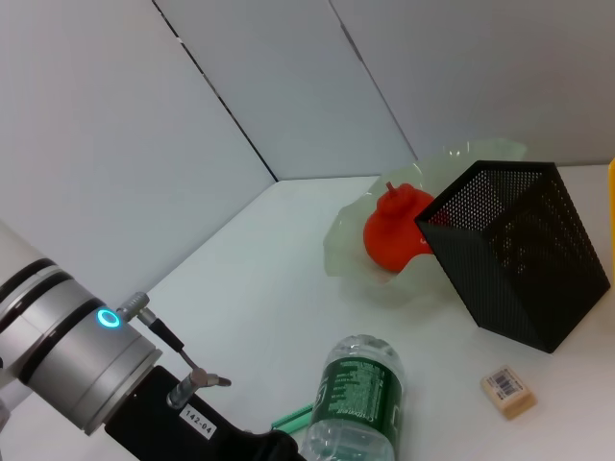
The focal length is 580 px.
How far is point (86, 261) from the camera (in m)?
0.938
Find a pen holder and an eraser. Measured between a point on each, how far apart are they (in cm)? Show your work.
Pen holder: pixel (504, 232), depth ≈ 36.6 cm
Eraser: pixel (504, 388), depth ≈ 38.1 cm
Gap across the image ≈ 10.1 cm
Depth gap = 38.1 − 36.6 = 1.5 cm
Distance = √(gap across the image² + depth gap²) = √(10.1² + 1.5²) = 10.2 cm
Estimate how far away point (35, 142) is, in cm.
88.7
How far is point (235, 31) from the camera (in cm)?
84.4
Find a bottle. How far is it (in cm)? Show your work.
Location: (356, 423)
Edges: (317, 394), (401, 408)
Span in pixels = √((401 − 317)² + (408 − 394)²) = 85 px
Actual span ≈ 5.8 cm
Distance from the camera = focal length × actual span ÷ span in pixels = 580 × 5.8 ÷ 85 = 39.6 cm
